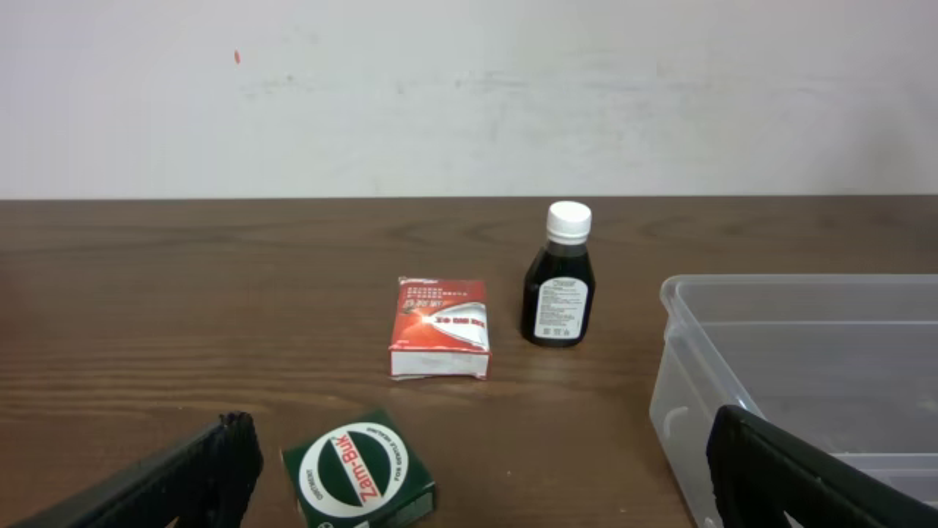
<question>Does a 5.4cm opening suffice to grasp the white cap across its width?</question>
<answer>yes</answer>
<question>I'm curious how wide the small dark bottle is. Measure in centimetres. Tell me briefly.</question>
<answer>About 4.8cm.</answer>
<question>How long is the small dark bottle from one end to the other? Measure in centimetres. Tell me briefly.</question>
<answer>About 11.4cm.</answer>
